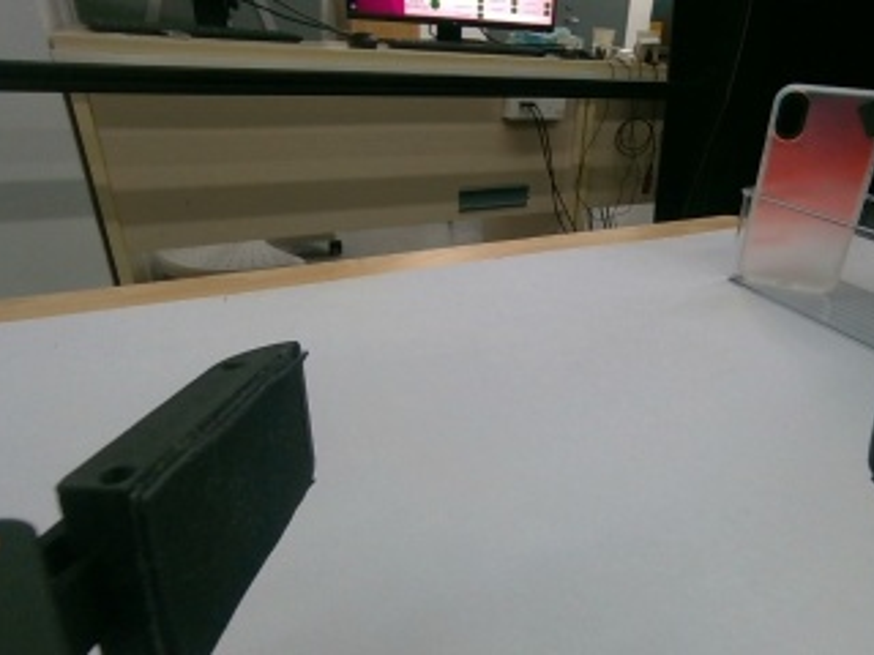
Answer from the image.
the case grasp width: 7.2cm
